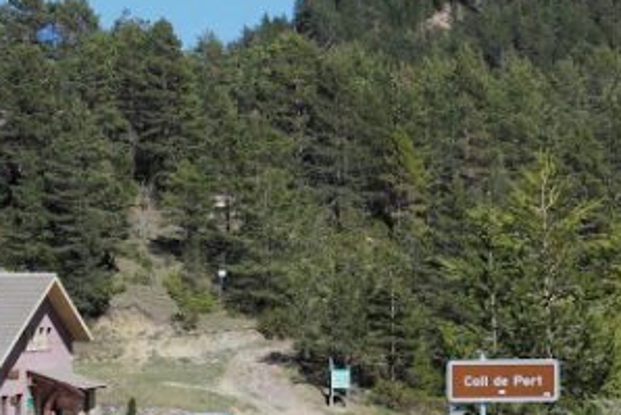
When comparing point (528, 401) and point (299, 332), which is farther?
point (299, 332)

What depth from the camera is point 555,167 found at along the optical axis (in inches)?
1089

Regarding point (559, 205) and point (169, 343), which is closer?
point (559, 205)

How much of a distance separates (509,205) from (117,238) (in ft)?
171

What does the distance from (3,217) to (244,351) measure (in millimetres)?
17072

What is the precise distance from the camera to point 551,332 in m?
25.9

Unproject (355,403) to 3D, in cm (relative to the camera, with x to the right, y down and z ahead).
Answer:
(221, 965, 6585)

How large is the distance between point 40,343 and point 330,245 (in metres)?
27.1

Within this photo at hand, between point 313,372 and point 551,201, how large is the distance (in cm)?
4302

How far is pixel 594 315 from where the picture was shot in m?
25.4

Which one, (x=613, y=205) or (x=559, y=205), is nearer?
(x=559, y=205)

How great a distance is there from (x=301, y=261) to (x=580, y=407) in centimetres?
4986

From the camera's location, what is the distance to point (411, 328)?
223 ft

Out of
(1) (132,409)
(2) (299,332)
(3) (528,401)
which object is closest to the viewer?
(3) (528,401)

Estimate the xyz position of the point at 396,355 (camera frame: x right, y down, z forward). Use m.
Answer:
(4.42, 7.56, 68.11)

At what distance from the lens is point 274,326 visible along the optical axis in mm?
73163

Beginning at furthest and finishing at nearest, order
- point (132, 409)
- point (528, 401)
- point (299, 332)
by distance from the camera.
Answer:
1. point (299, 332)
2. point (132, 409)
3. point (528, 401)

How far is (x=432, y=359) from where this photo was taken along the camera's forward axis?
2620 inches

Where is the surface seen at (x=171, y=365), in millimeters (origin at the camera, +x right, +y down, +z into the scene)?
(-7110, 8136, 69007)

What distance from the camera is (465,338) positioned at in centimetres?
2648

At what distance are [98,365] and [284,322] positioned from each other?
33.8ft

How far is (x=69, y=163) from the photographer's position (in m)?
75.9

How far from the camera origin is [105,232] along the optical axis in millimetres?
76351
